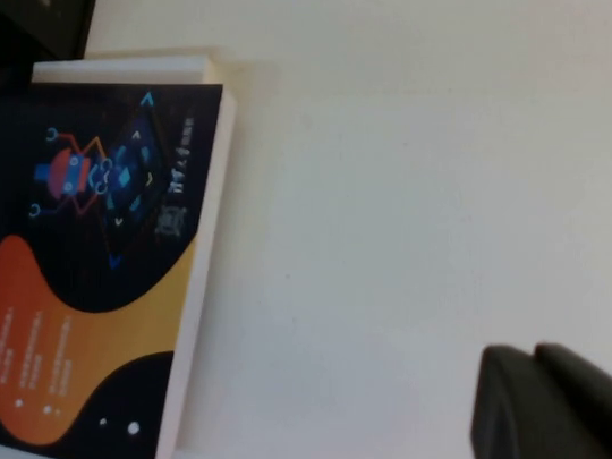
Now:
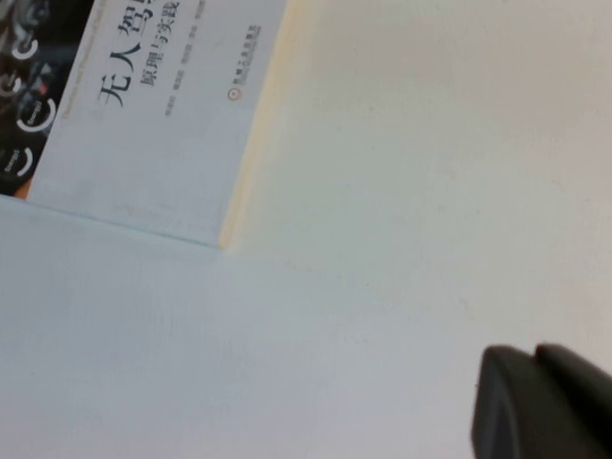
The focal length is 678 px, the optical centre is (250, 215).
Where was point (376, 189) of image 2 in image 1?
[303, 370]
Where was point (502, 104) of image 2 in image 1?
[419, 259]
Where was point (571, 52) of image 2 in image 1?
[484, 192]
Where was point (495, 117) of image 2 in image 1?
[414, 274]
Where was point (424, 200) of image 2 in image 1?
[353, 377]
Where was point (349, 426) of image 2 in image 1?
out of view
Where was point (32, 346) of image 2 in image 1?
out of view
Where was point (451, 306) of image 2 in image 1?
out of view
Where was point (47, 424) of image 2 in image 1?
out of view
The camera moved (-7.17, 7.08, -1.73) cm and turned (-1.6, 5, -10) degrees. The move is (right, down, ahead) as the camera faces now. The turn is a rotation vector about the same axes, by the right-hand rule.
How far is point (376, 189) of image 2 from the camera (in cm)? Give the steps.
Same point in image 1: (303, 370)
Lens distortion: small
Corrected for the turn = (303, 370) rotated by (1.6, -5, 10) degrees = (218, 352)
Parallax in y = 352 − 189 = 163 px
Pixels from centre = 352 − 215 = 137 px
Depth = (focal length × move down − pixels from centre × move ahead) ÷ parallax = (678 × 7.08 − 137 × (-1.73)) ÷ 163 = (4800.24 − (-237.01)) ÷ 163 = 5037.25 ÷ 163 = 30.9 cm
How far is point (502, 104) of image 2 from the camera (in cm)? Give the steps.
Same point in image 1: (419, 259)
Lens distortion: small
Corrected for the turn = (419, 259) rotated by (1.6, -5, 10) degrees = (349, 263)
Parallax in y = 263 − 104 = 159 px
Pixels from centre = 263 − 215 = 48 px
Depth = (focal length × move down − pixels from centre × move ahead) ÷ parallax = (678 × 7.08 − 48 × (-1.73)) ÷ 159 = (4800.24 − (-83.04)) ÷ 159 = 4883.28 ÷ 159 = 30.7 cm
